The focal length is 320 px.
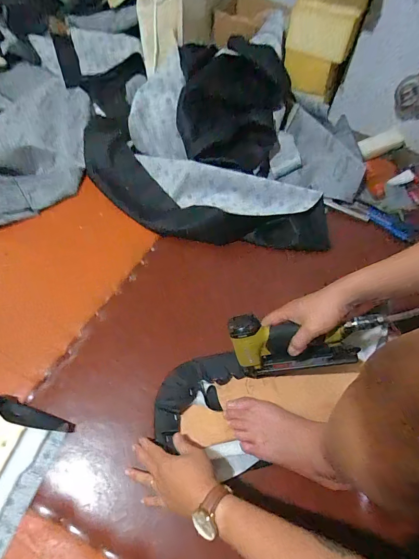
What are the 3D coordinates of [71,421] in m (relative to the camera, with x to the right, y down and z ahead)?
(-0.256, 0.265, 0.540)

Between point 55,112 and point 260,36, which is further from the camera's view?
point 260,36

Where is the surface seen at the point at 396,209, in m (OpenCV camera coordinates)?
(0.464, -0.158, 0.903)

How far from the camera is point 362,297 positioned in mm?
476

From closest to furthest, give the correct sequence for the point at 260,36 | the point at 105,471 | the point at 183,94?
the point at 105,471 → the point at 183,94 → the point at 260,36

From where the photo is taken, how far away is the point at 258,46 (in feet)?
3.359

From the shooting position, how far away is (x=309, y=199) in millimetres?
869

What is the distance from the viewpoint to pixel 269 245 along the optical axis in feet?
2.687

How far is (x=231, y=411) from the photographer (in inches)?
21.62

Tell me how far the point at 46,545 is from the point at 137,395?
0.282 meters

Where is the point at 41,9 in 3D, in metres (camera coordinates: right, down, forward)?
(-0.583, -0.889, 1.250)

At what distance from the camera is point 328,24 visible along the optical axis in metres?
0.936

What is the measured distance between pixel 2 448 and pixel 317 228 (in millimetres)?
818

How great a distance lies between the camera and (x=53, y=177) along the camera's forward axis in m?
0.858

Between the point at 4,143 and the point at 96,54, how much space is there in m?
0.433

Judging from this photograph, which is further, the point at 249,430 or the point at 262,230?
the point at 262,230

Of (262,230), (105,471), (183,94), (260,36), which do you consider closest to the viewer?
(105,471)

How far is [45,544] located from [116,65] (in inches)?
47.33

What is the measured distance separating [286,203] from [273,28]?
567mm

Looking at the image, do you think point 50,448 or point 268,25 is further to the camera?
point 268,25

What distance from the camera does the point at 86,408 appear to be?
56.0 centimetres

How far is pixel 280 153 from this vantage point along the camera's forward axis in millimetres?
943

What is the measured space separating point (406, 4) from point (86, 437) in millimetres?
1193
